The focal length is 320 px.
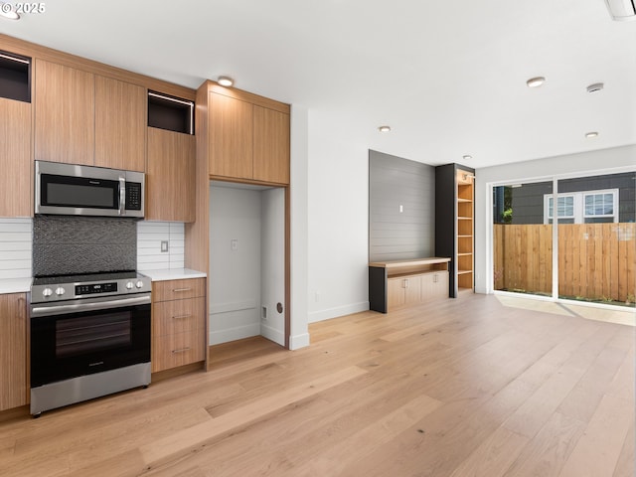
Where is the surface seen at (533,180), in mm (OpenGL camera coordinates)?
(4124, 1114, -6164)

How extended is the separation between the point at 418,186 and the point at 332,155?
235 centimetres

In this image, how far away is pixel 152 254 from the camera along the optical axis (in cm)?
323

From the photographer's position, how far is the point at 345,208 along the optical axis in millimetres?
5043

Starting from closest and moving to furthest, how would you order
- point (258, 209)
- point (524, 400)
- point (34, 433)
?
point (34, 433)
point (524, 400)
point (258, 209)

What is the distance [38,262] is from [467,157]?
6.29 meters

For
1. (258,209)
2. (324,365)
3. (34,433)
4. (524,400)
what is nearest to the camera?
(34,433)

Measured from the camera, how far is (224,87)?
10.0ft

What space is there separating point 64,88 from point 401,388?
3.61 metres

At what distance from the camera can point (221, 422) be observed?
216 cm

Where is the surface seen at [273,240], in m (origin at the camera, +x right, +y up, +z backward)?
(-0.52, -0.03, -3.77)

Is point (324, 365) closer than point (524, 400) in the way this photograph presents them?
No

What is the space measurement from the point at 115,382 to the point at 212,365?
0.82 meters

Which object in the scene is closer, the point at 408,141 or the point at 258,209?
the point at 258,209

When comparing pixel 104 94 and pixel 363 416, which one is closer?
pixel 363 416

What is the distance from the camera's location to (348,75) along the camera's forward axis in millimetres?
2898

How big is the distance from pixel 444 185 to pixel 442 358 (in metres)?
4.29

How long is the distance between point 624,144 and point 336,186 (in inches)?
180

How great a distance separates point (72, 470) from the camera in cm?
173

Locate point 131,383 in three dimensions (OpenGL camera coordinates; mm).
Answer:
(-1503, -1166, -2594)

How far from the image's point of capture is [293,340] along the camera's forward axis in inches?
138

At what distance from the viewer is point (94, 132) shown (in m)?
2.66

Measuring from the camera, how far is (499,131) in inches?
176
